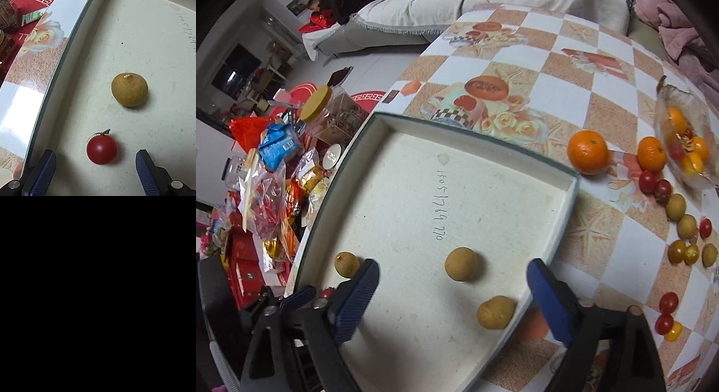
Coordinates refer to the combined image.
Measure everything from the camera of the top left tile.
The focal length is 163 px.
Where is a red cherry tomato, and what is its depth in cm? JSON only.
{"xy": [102, 150], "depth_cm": 11.3}
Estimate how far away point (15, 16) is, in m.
0.365
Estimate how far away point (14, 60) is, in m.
0.153
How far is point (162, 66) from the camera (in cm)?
14.1
